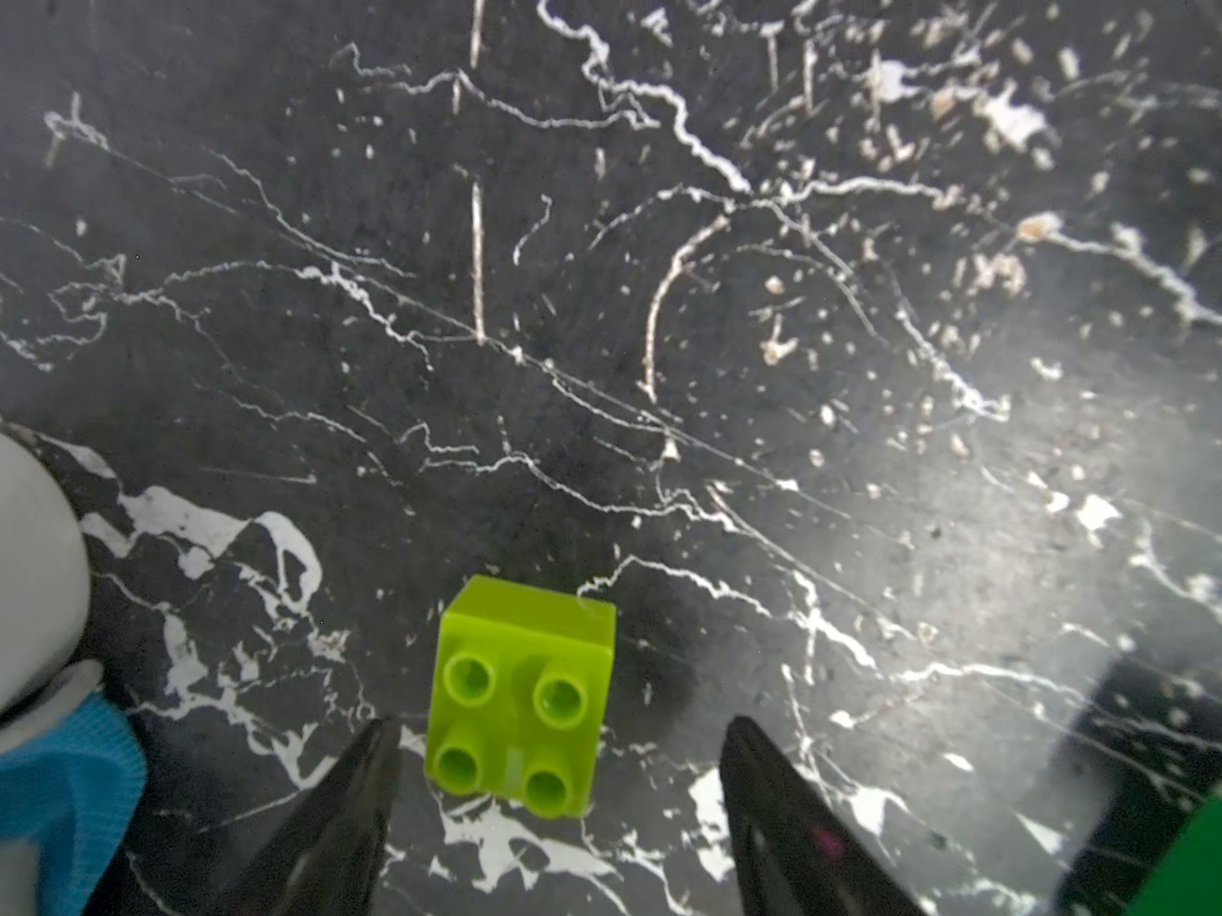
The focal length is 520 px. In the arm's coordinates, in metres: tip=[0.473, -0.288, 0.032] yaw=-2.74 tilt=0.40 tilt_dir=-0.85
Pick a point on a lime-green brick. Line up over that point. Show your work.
Lime-green brick: at (521, 700)
Where the gripper would land: (565, 750)
Offset right in the picture ≈ -0.007 m
Offset up in the picture ≈ 0.011 m
Picture right, in the arm's axes = (cos(yaw), sin(yaw)) = (cos(-2.74), sin(-2.74)) = (-0.920, -0.391)
Picture up, in the arm's axes = (-sin(yaw), cos(yaw)) = (0.391, -0.920)
Move = offset right * picture right + offset up * picture up = -0.007 * (-0.920, -0.391) + 0.011 * (0.391, -0.920) = (0.011, -0.007) m
New position = tip + move = (0.473, -0.288) + (0.011, -0.007) = (0.484, -0.295) m
Distance to move = sqrt(0.011^2 + (-0.007)^2) = 0.013 m
Lined up to begin with (within 0.02 m)? 0.013 < 0.02, so yes
